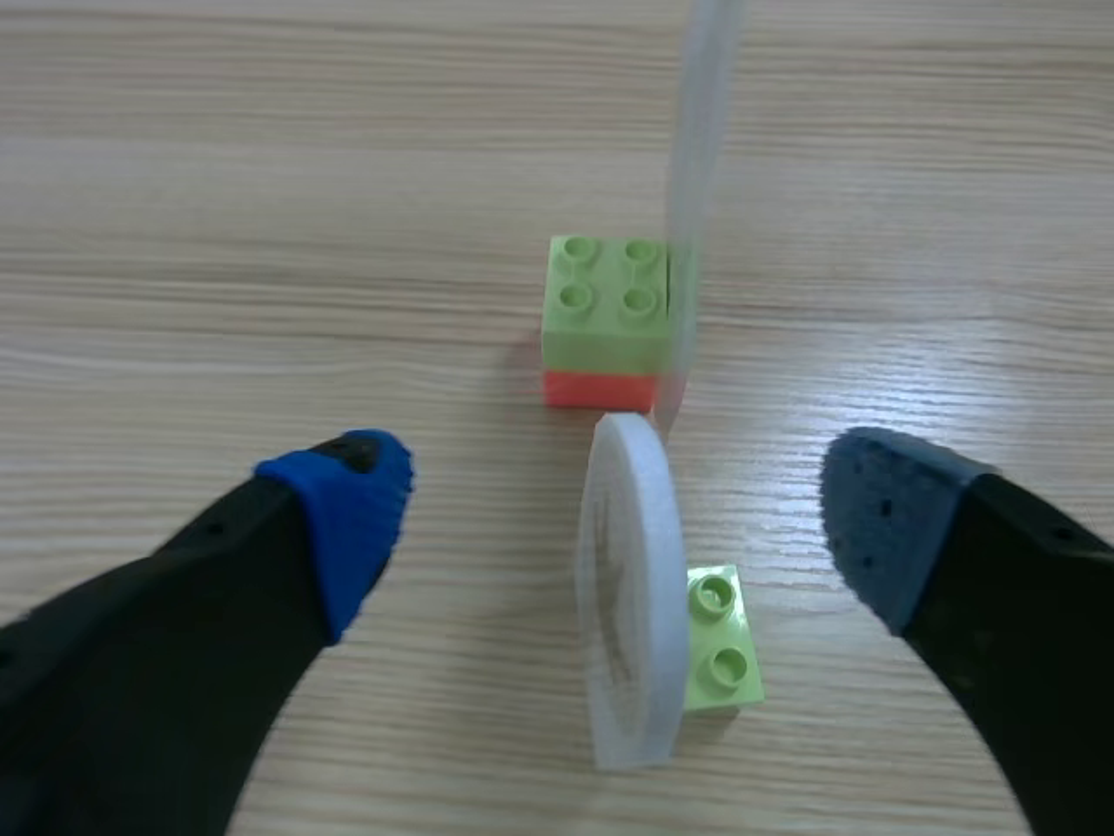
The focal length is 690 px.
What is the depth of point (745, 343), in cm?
21.7
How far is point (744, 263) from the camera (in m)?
0.232
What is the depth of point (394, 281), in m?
0.231
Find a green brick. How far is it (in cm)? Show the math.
Position in the image: (723, 643)
Opposite edges: (713, 566), (724, 708)
Span in pixels = sqrt((724 - 713)**2 + (708 - 566)**2) = 142 px
True span ~ 3.1 cm
Depth = focal length * true span / span in pixels = 690 * 3.1 / 142 = 15.1 cm
